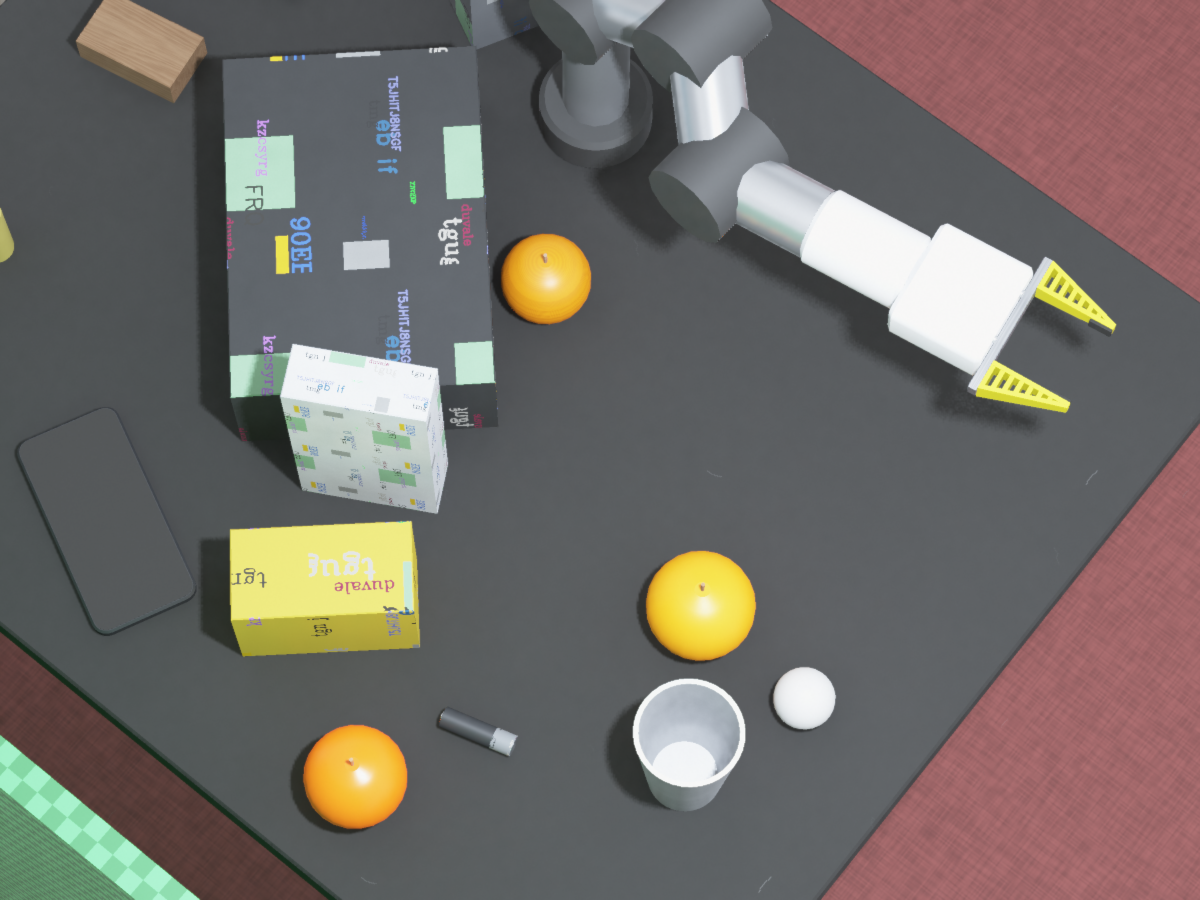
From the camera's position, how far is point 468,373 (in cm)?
205.3

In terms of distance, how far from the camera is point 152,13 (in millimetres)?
2209

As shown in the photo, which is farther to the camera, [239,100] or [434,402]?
[239,100]

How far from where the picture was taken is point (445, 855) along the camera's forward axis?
201.8cm

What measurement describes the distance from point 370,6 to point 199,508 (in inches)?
15.45

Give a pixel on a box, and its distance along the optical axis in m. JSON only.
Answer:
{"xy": [324, 588], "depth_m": 2.001}

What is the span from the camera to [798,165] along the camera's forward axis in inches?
86.47

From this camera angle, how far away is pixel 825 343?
214.8cm

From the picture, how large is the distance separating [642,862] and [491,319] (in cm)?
36.5

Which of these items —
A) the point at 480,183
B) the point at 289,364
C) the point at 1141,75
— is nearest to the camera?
the point at 289,364

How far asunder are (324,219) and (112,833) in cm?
61.3

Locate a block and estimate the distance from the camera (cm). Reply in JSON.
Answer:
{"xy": [142, 47], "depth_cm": 220.0}

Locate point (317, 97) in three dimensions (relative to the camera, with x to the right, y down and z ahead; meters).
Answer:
(-0.190, -0.237, 2.124)

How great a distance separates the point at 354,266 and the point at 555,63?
24.6cm

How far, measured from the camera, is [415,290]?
6.803 ft

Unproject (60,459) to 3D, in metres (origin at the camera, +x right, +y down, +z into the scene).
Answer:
(-0.359, 0.006, 2.106)

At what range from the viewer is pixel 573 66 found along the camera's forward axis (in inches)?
82.68

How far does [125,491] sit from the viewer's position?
82.59 inches

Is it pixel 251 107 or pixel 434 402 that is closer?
pixel 434 402
